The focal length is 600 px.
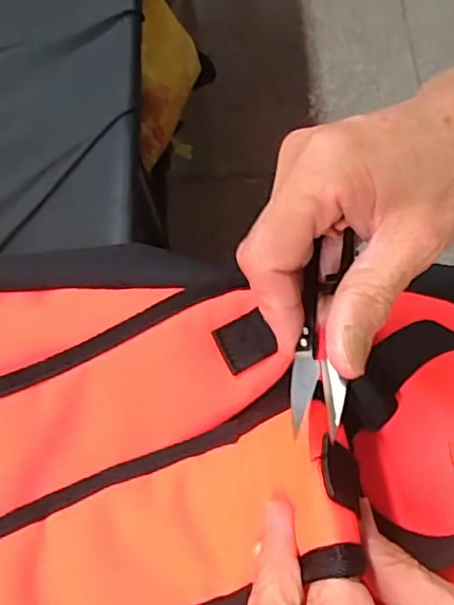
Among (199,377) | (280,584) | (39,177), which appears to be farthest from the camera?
(39,177)

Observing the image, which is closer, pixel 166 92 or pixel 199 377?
pixel 199 377

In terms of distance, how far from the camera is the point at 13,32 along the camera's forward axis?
17.49 inches

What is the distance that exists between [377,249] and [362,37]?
136.3 cm

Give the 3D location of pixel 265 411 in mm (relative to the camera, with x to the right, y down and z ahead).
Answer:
(20, 53, 294)

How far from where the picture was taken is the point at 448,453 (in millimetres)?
278

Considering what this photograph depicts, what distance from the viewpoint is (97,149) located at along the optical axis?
393 mm

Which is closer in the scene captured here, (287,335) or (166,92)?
(287,335)

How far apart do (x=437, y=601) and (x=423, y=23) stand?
5.252 ft

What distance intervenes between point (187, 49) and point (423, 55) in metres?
0.829

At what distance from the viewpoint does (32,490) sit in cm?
28.3

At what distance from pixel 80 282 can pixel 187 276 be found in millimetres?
56

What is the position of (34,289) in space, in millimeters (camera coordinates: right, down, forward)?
(-99, -7, 325)

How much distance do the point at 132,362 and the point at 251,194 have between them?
1065 millimetres

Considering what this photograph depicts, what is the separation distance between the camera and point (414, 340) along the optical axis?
285 mm

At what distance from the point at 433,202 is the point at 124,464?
0.182 m

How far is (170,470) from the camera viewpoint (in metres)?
0.278

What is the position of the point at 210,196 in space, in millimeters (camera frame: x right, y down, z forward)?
(-29, -228, 1306)

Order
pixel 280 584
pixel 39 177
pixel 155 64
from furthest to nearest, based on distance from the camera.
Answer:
pixel 155 64
pixel 39 177
pixel 280 584

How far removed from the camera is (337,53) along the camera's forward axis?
4.676 ft

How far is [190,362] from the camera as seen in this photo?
0.299 m

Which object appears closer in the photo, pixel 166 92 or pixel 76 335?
pixel 76 335

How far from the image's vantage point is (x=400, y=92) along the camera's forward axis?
4.692 ft
